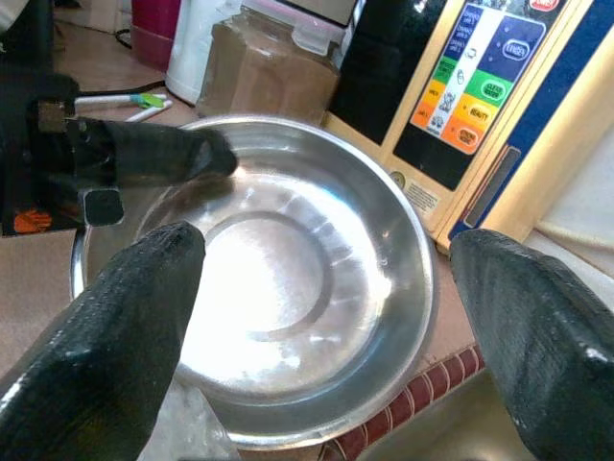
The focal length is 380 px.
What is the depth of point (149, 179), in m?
0.178
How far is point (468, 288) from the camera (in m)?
0.093
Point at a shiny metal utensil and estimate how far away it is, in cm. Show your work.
Pixel: (314, 314)
Edge pixels: (182, 373), (377, 166)
Apparent size = sqrt((377 - 182)**2 + (373 - 166)**2) = 284 px
True size ~ 14.6 cm
Distance from the camera = focal length * true size / apparent size = 380 * 14.6 / 284 = 19.5 cm
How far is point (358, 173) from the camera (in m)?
0.224
